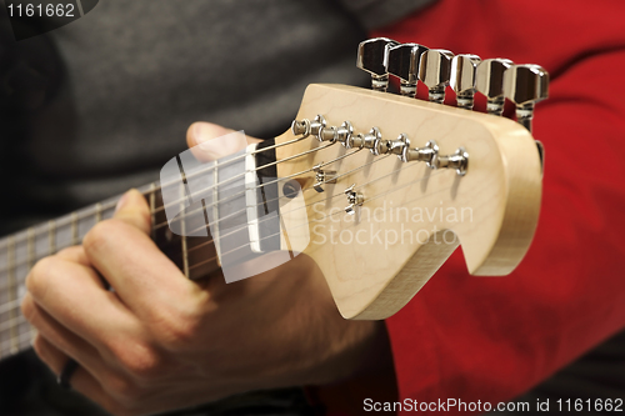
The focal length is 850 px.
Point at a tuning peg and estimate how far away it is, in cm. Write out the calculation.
Pixel: (525, 90)
Endpoints: (525, 126), (526, 65)
Size in the image = √((526 − 525)² + (126 − 65)²) = 61 px
Real size ≈ 2.5 cm
Distance = focal length × real size ÷ size in the image = 850 × 2.5 ÷ 61 = 34.8 cm
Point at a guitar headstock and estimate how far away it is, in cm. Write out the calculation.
Pixel: (409, 185)
Endpoints: (289, 220), (539, 165)
Size in the image = √((539 − 289)² + (220 − 165)²) = 256 px
Real size ≈ 11.7 cm
Distance = focal length × real size ÷ size in the image = 850 × 11.7 ÷ 256 = 38.8 cm
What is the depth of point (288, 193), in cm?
44.9
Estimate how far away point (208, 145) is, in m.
0.502
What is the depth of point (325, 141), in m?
0.428
